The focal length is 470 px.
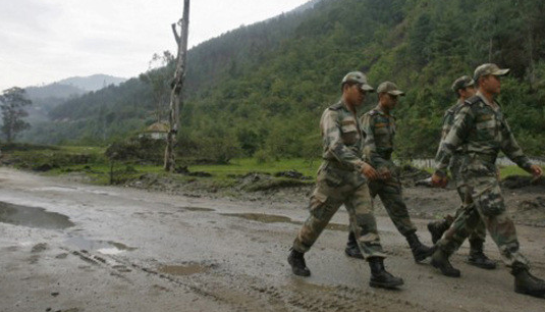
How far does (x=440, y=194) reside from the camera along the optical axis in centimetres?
1176

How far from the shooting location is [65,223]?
8293 mm

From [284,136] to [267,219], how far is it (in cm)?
3297

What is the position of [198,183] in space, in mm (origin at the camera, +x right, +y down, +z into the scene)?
(-2663, 968, 17235)

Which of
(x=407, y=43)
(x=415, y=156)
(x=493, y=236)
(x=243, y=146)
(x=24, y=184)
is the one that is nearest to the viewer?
(x=493, y=236)

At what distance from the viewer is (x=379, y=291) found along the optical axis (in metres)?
4.20

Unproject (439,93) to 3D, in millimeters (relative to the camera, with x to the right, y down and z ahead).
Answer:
(16606, -6221, 45560)

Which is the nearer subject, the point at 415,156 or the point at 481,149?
the point at 481,149

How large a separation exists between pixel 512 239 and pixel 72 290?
12.9ft

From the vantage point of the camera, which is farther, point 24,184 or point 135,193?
point 24,184

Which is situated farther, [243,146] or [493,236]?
[243,146]

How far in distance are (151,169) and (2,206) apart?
57.6 feet

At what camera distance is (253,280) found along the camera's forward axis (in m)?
4.58

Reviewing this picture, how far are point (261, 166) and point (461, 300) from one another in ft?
89.0

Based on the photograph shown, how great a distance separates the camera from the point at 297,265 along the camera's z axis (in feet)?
15.9

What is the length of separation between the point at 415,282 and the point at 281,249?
2.08 meters

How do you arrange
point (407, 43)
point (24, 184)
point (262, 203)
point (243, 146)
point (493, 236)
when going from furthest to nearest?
point (407, 43) > point (243, 146) > point (24, 184) > point (262, 203) > point (493, 236)

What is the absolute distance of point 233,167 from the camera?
30756 mm

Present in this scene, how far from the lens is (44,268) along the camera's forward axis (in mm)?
5053

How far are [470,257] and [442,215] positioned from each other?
4.63 metres

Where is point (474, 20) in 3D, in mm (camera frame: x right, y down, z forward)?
(27732, -18560, 62441)

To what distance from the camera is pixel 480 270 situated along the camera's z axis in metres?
4.96

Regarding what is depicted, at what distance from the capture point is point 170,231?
24.5 ft
